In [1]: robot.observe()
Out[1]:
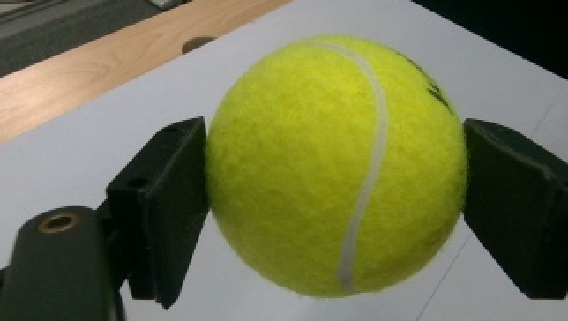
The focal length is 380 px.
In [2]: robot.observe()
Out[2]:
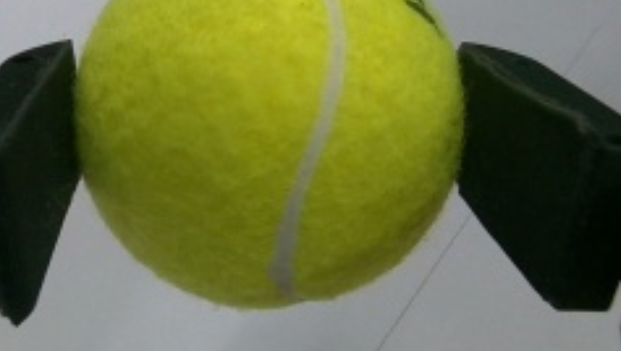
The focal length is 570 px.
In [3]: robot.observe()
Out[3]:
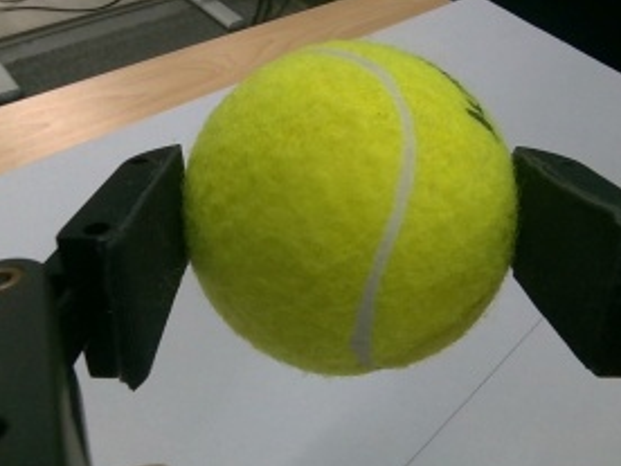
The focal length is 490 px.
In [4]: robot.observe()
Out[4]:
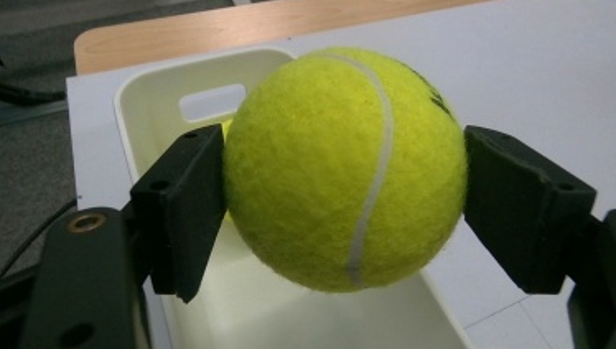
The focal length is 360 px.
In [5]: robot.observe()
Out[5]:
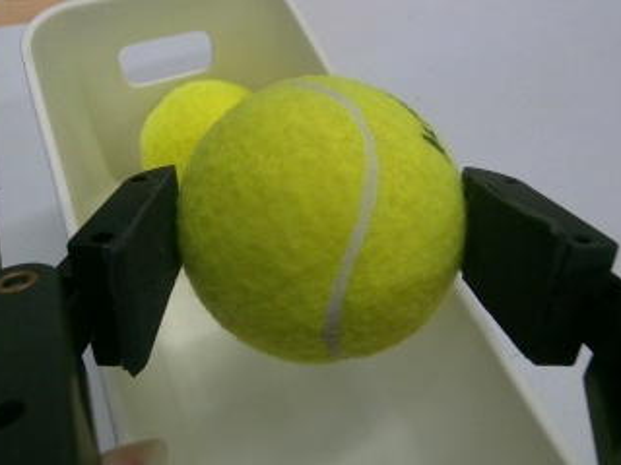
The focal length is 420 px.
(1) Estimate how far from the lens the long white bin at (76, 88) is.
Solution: 17.1 cm
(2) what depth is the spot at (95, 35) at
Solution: 16.6 cm
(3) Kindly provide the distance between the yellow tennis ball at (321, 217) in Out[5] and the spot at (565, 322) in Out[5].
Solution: 5.0 cm
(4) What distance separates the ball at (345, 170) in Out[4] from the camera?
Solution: 6.6 cm
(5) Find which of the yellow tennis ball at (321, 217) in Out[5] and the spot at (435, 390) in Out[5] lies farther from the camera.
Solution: the spot at (435, 390) in Out[5]
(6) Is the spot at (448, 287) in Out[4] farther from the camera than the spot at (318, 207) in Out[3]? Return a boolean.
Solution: true
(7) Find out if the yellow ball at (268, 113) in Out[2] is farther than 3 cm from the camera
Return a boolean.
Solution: true
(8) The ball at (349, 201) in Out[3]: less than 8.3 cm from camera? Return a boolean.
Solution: true
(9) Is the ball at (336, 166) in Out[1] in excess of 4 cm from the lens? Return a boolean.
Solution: true
